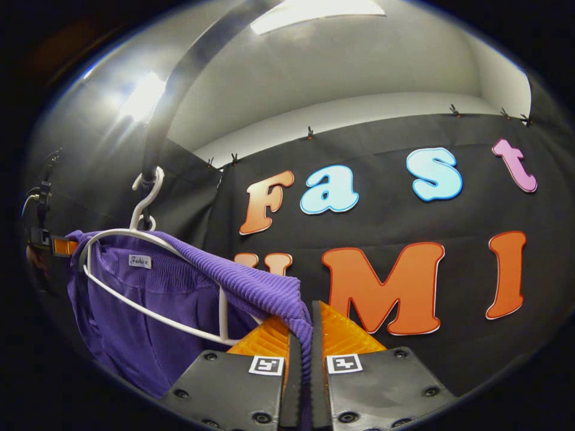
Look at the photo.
[request] Give me the range from the camera to the spot at pixel column 399, row 252. Use centimeters.
[reply] 47.3 centimetres
[request] How long would a straight line from the spot at pixel column 307, row 88 to the spot at pixel column 290, row 259 be (centimeters)?
[reply] 192.3 centimetres
[request] Report the depth value at the spot at pixel column 307, row 88. Use centimeters.
[reply] 157.6 centimetres
